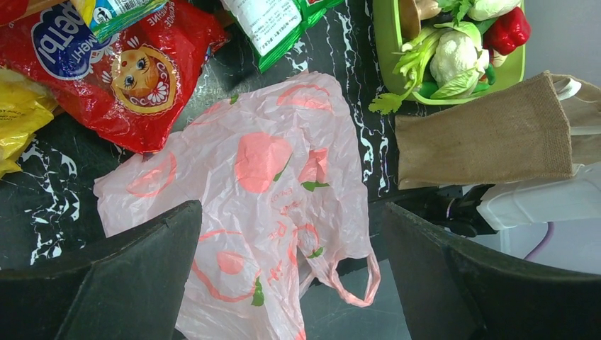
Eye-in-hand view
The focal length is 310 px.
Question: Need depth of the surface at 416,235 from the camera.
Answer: 4.3 in.

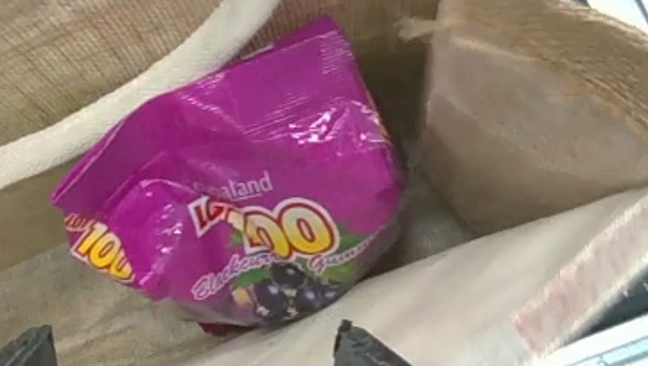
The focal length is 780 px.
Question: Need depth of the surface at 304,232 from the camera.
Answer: 11.4 in.

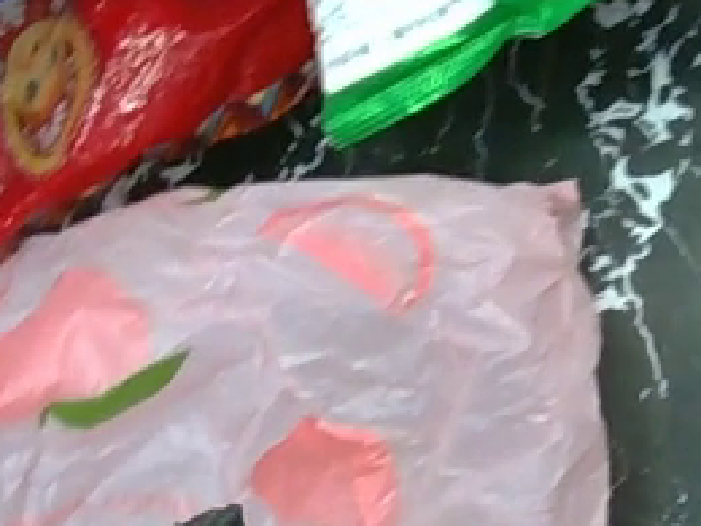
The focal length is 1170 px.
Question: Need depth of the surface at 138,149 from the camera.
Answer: 20.0 in.

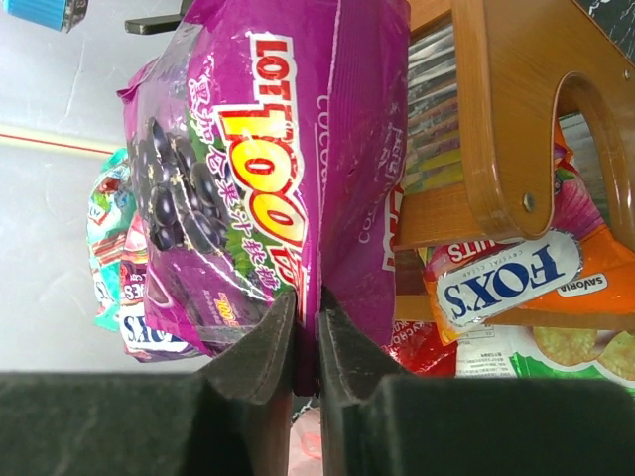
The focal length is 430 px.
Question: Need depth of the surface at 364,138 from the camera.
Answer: 5.0 in.

